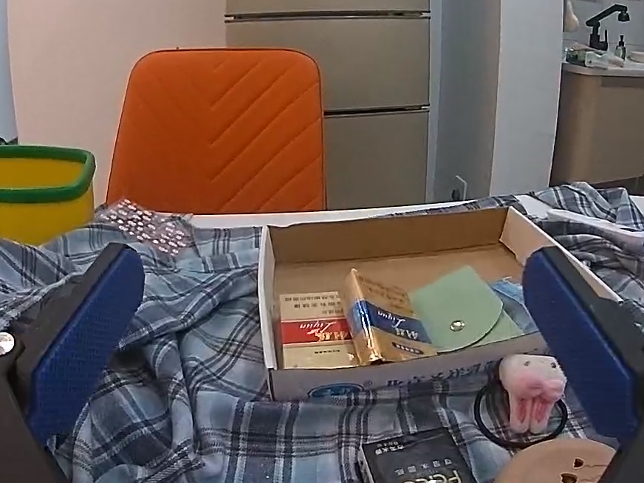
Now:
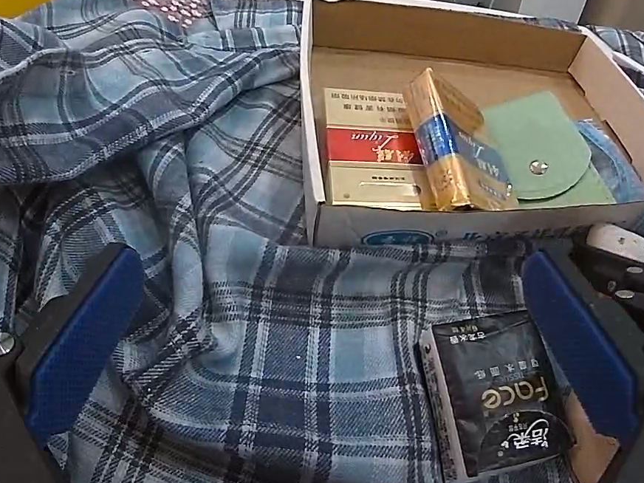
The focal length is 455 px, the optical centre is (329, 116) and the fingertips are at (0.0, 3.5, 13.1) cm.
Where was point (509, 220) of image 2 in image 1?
[423, 366]
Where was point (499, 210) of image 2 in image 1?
[410, 360]
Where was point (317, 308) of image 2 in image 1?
[282, 445]
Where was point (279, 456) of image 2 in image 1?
out of view
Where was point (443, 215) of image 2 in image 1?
[365, 369]
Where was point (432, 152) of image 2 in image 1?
[356, 329]
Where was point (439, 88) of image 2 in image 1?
[364, 283]
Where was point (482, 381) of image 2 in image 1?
[401, 476]
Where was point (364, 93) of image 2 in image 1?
[310, 294]
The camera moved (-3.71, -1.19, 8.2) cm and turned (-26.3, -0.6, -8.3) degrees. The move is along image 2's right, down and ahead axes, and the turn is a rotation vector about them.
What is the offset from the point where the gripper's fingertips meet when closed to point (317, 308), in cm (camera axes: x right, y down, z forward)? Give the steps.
In image 1: (282, 445)
Lens distortion: too large to triangulate
Depth: about 17.7 cm
Right of the camera: about -0.5 cm
Down from the camera: about 8.0 cm
From the fingertips = (right, down, depth) - fingertips = (-0.5, 8.0, 17.7) - (0.0, 3.5, 13.1) = (-0.5, 4.5, 4.6) cm
Between the fingers? no
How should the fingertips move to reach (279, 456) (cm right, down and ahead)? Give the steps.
In image 1: out of view, so can't triangulate
Depth: about 11.2 cm
Right of the camera: about -1.5 cm
Down from the camera: about 10.6 cm
From the fingertips = (right, down, depth) - fingertips = (-1.5, 10.6, 11.2) - (0.0, 3.5, 13.1) = (-1.5, 7.1, -1.9) cm
Between the fingers? no
